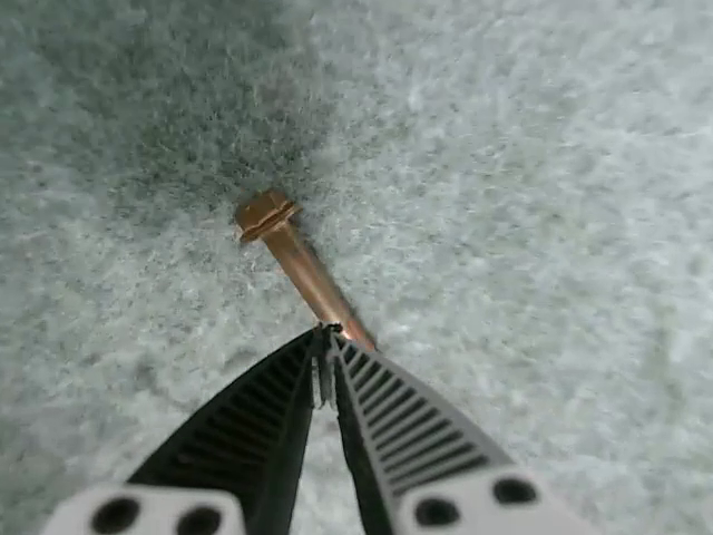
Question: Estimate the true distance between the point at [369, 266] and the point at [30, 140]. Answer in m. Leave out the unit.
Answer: 0.109

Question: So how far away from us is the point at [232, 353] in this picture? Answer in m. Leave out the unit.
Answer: 0.163

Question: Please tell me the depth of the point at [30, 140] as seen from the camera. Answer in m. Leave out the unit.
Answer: 0.148

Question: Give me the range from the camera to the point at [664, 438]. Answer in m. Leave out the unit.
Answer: 0.203

